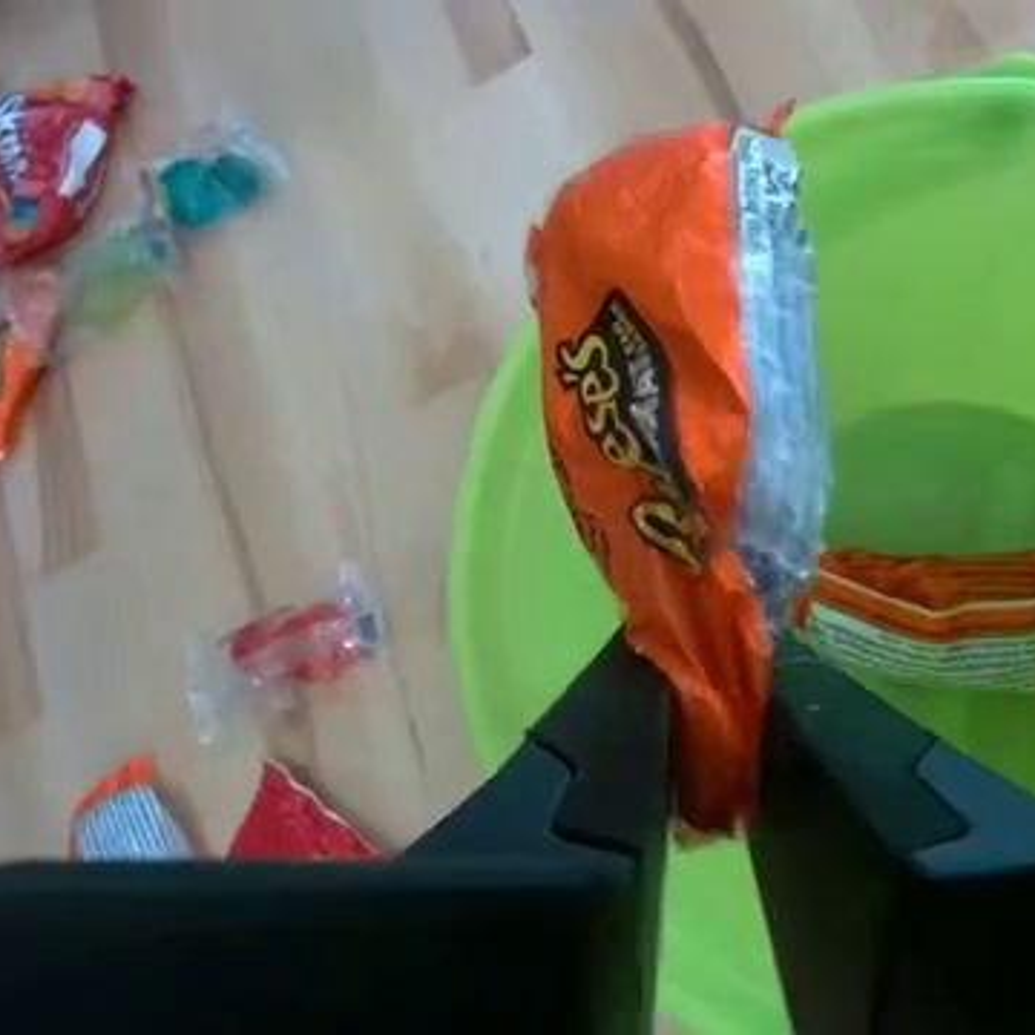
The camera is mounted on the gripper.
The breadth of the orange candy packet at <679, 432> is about 2.6 cm.
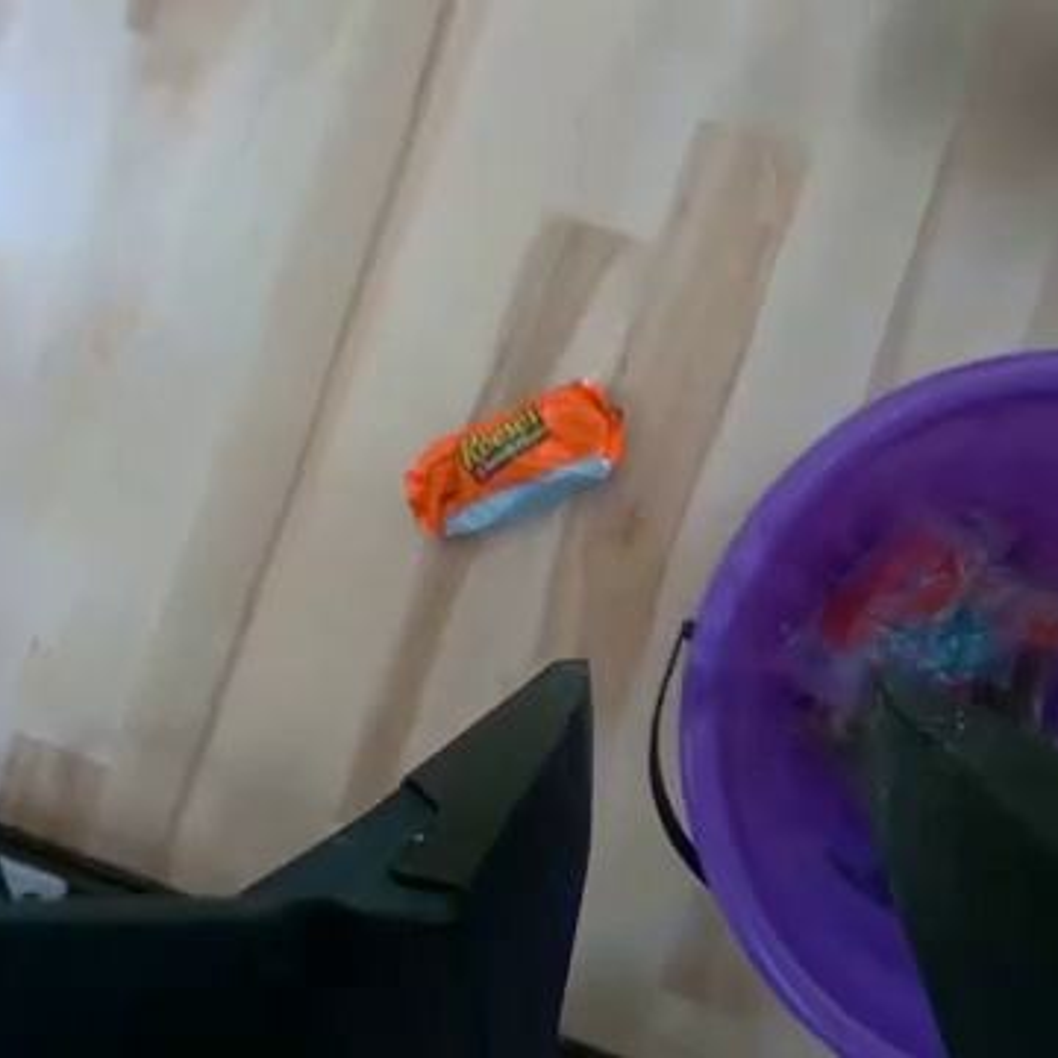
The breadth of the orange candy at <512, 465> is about 3.7 cm.
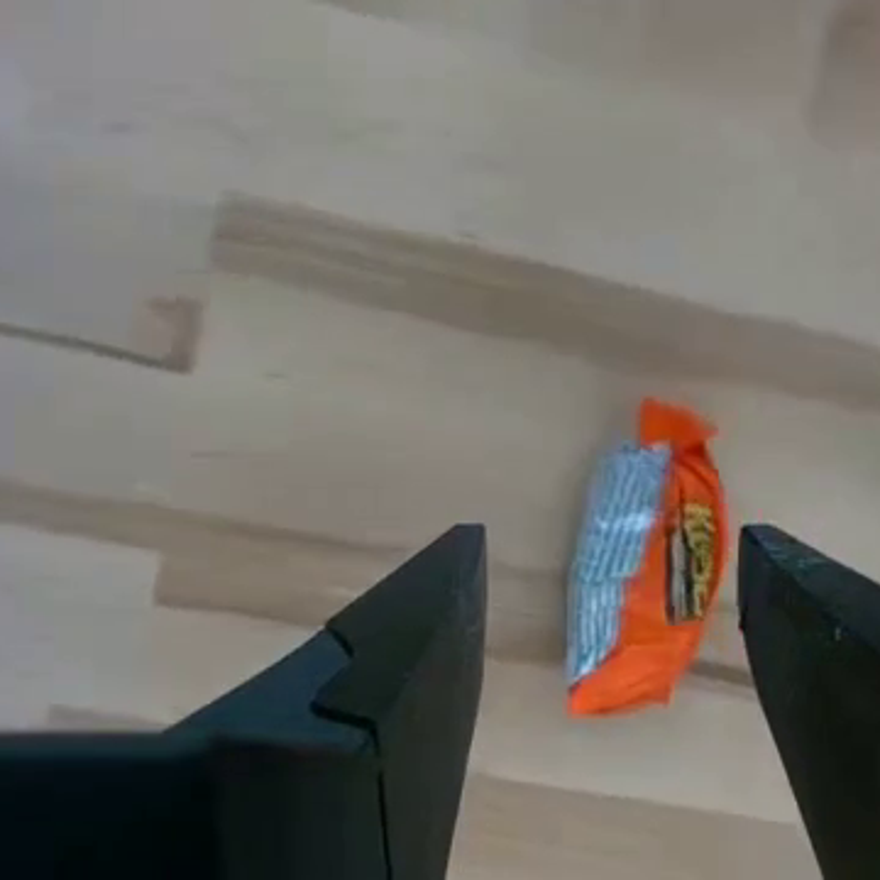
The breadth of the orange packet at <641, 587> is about 3.7 cm.
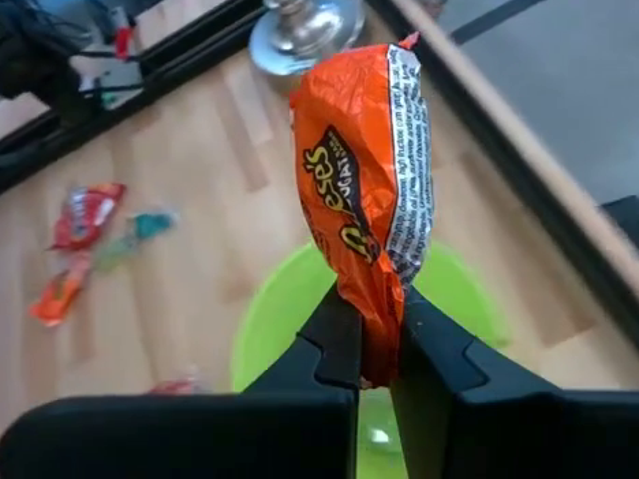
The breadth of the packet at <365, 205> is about 2.7 cm.
